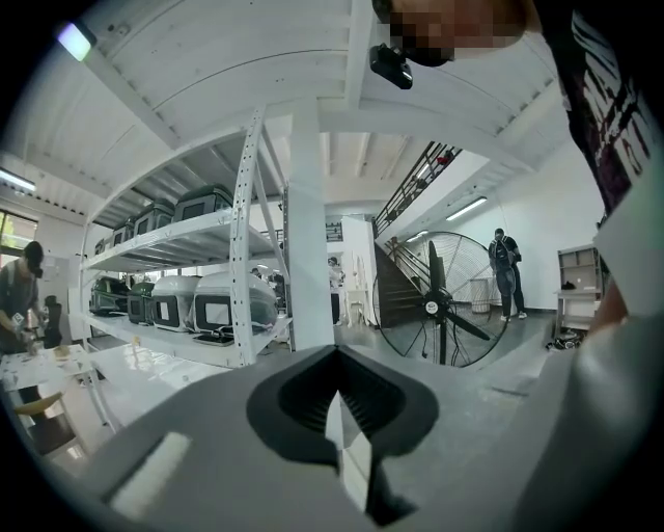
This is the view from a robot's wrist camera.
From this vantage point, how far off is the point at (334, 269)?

About 3.55 m.

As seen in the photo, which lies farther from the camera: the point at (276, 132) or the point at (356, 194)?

The point at (356, 194).

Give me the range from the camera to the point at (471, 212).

About 2.79 m.

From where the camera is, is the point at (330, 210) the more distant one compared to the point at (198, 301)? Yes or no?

Yes.

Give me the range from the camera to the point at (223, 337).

About 0.47 m.

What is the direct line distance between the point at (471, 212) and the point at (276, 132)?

About 4.05 m.

